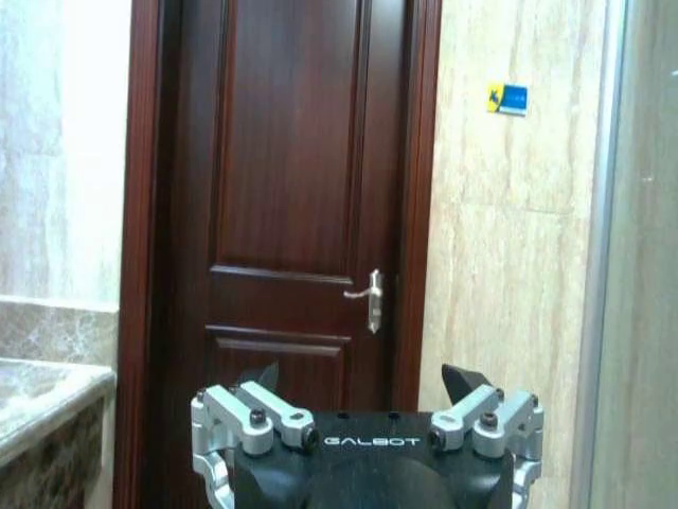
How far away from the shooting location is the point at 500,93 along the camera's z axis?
3.310 ft

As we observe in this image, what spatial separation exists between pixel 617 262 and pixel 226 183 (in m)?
1.153

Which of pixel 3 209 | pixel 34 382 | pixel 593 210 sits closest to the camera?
pixel 34 382

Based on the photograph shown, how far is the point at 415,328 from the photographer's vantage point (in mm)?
959

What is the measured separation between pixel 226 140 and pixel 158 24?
273mm

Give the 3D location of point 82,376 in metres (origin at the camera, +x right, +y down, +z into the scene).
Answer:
(-0.647, 0.221, 0.845)

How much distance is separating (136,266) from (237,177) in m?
0.330

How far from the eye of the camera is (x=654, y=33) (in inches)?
37.34

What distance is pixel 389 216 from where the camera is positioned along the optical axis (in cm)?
107.4

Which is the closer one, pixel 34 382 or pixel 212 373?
pixel 34 382

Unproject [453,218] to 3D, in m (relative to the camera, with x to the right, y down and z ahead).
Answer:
(0.315, -0.083, 0.996)

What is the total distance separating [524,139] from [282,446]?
108.9 cm

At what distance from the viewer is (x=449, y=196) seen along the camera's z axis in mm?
995

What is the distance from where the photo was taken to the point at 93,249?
0.915 meters

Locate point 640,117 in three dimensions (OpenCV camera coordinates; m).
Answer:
(0.834, -0.296, 0.973)

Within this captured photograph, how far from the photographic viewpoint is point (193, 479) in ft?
3.356

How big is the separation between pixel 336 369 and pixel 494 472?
96.5cm

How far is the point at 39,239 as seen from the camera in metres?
0.903

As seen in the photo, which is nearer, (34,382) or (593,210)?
(34,382)

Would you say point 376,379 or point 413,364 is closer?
point 413,364

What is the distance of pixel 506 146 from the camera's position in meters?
1.010

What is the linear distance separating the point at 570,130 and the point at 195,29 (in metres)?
1.140

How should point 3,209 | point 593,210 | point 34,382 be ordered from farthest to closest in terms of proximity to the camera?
point 593,210, point 3,209, point 34,382
